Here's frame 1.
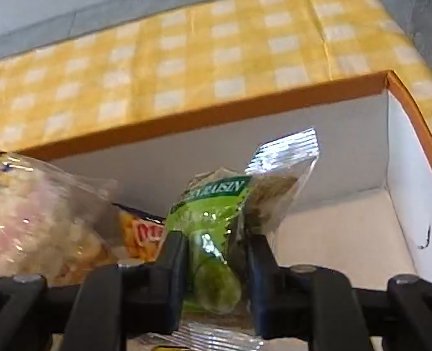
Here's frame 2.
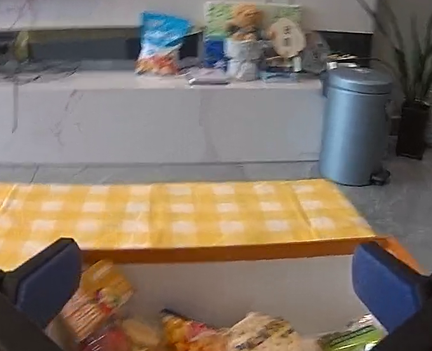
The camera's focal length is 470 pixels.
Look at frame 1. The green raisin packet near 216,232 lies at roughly 13.4 centimeters from the camera.
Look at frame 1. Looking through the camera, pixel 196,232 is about 13.7 centimeters away.
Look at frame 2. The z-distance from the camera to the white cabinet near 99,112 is 169.1 centimeters.
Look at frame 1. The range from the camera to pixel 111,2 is 159.4 centimeters.
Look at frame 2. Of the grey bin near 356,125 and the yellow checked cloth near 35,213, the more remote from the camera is the grey bin.
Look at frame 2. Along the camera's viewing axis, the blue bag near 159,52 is 181.3 centimeters out.
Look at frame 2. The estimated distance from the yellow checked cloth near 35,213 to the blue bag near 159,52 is 128.5 centimeters.
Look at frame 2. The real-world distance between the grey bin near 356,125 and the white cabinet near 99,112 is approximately 92.3 centimeters.
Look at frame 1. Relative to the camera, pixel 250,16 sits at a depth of 55.7 centimeters.
